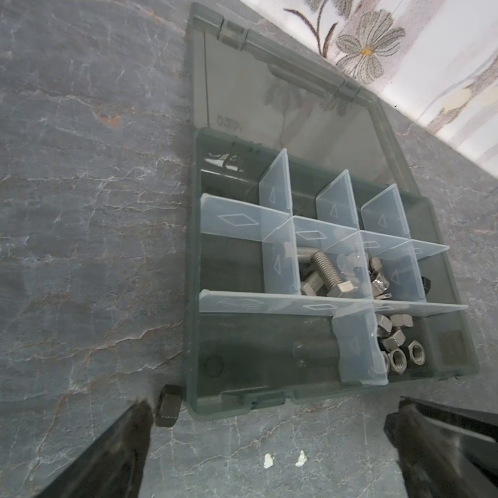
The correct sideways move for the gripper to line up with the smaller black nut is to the left.
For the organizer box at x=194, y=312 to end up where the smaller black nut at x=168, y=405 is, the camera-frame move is 1.7 cm to the left, 5.5 cm down and 0.1 cm forward.
